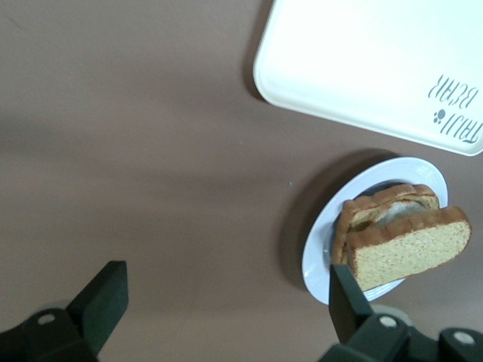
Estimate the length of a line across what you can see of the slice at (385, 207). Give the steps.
True size ≈ 12.7 cm
Edges: (335, 238), (424, 185)
Size in the image = √((424 − 335)² + (238 − 185)²) = 104 px
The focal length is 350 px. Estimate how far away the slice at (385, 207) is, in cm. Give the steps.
Depth = focal length × true size ÷ size in the image = 350 × 12.7 ÷ 104 = 42.7 cm
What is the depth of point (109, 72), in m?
0.272
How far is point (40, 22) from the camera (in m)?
0.243
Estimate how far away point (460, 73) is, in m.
0.413
